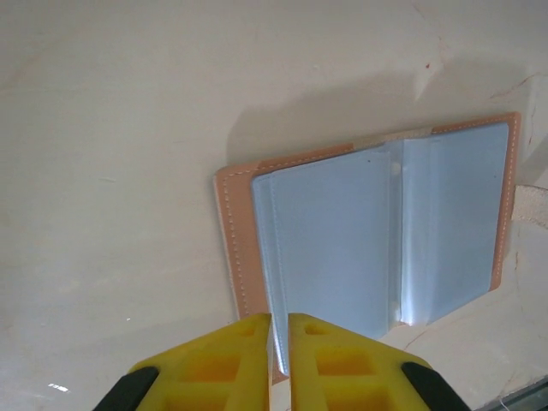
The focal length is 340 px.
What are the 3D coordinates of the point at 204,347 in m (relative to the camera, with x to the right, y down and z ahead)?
(-0.015, 0.030, 0.072)

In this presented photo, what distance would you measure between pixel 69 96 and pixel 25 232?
4.5 cm

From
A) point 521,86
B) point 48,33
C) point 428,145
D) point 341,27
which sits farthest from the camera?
point 521,86

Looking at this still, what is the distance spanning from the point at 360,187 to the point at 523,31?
118 millimetres

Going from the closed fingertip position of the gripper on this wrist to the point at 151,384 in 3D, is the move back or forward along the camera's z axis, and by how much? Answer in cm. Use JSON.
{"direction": "back", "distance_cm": 3.5}

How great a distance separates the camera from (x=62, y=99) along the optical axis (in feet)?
0.329

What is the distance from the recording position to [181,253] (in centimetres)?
12.7

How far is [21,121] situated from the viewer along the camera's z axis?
3.86 inches

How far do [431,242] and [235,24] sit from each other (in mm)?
129

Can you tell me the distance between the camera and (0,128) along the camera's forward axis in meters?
0.097

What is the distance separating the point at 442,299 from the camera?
0.175m

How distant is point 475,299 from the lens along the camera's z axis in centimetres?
20.6

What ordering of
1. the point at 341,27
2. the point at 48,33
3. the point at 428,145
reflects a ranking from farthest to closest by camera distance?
1. the point at 428,145
2. the point at 341,27
3. the point at 48,33

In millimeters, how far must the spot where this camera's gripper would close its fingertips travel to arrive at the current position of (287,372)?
75

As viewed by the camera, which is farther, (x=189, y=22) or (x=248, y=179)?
(x=248, y=179)

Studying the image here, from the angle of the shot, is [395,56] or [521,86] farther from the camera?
[521,86]

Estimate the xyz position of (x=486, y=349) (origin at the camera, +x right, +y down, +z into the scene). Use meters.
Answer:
(0.144, 0.098, 0.226)

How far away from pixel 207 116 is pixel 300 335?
7.9 centimetres

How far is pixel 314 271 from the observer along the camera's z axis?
0.462 ft

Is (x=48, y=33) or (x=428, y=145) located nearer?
(x=48, y=33)

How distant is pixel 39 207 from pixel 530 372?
33.8cm

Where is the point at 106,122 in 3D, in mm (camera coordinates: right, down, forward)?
(-53, -26, 106)

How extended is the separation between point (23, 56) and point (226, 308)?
11.0 centimetres

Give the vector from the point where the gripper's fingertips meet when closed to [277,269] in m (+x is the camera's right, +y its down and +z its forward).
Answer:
(0.000, -0.009, 0.042)

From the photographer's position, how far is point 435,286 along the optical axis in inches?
6.71

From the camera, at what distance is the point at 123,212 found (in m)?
0.116

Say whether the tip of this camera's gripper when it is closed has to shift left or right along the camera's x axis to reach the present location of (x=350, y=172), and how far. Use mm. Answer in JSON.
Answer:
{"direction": "right", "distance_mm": 29}
